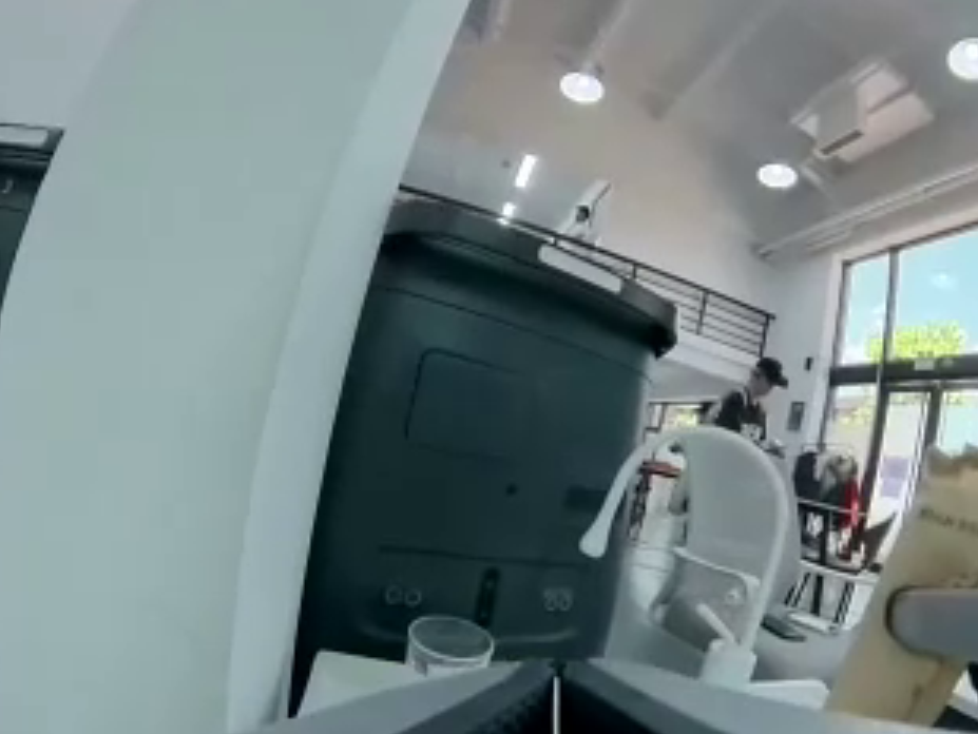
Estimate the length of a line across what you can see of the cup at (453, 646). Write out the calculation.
Actual size ~ 7.8 cm
Edges: (409, 646), (492, 646)
Size in the image = 492 - 409 = 83 px
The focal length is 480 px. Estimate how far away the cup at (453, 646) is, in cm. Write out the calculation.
Distance from the camera = focal length * actual size / size in the image = 480 * 7.8 / 83 = 45.1 cm
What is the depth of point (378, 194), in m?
0.413
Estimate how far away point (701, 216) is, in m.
6.319
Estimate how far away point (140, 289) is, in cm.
23.3
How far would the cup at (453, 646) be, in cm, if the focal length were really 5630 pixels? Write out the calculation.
Distance from the camera = focal length * actual size / size in the image = 5630 * 7.8 / 83 = 529.1 cm
